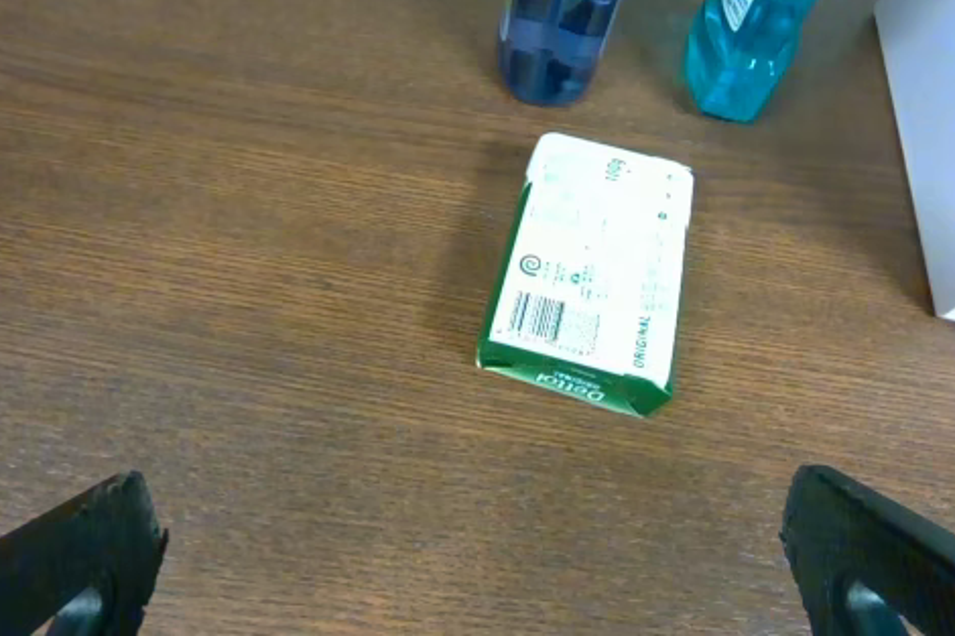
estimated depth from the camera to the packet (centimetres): 20.2
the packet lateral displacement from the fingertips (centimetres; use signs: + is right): +3.4
